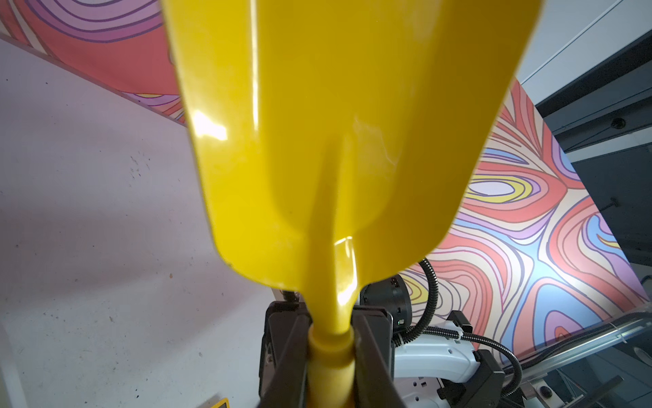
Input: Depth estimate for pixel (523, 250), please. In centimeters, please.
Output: ~64.1 cm
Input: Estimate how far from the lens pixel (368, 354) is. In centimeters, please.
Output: ~7.1 cm
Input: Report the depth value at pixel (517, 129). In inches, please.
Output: ~25.7 in
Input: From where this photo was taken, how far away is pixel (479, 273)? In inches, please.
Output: ~25.9 in
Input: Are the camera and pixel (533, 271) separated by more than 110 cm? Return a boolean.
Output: false
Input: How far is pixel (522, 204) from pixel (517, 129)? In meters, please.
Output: ~0.203 m
